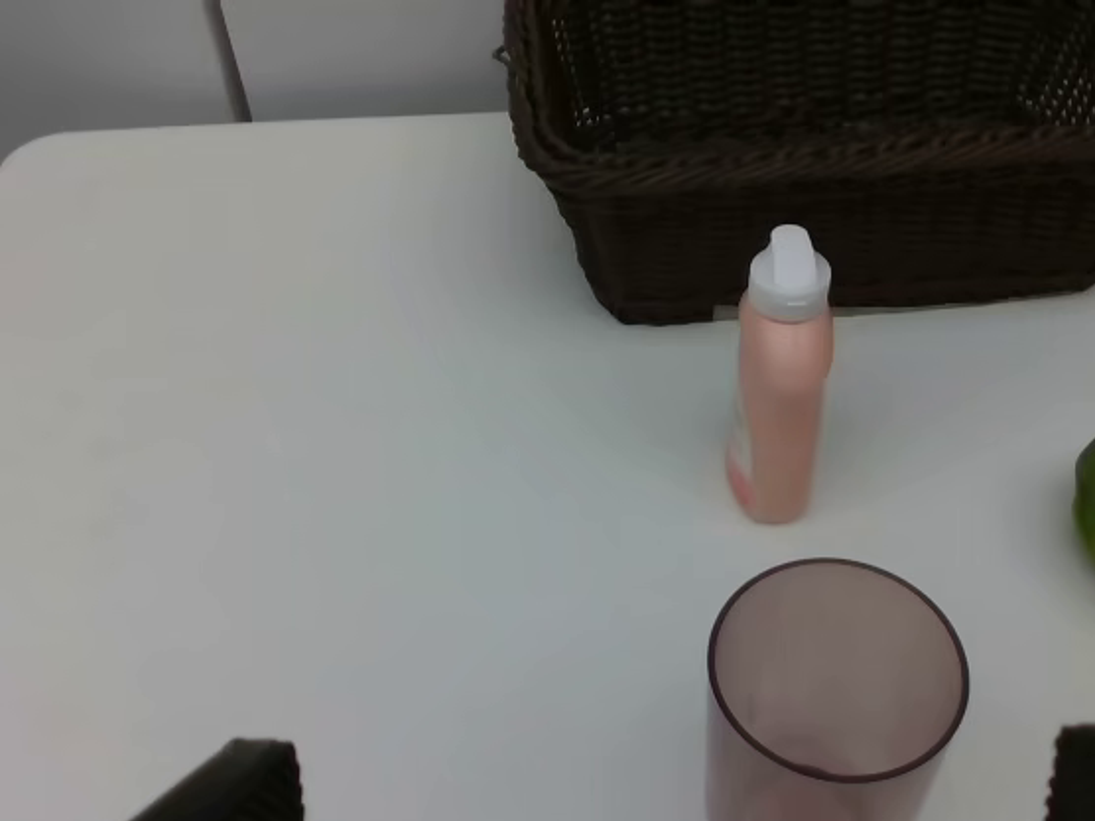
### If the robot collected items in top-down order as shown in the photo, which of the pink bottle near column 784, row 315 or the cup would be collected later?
The cup

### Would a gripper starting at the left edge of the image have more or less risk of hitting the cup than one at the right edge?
Less

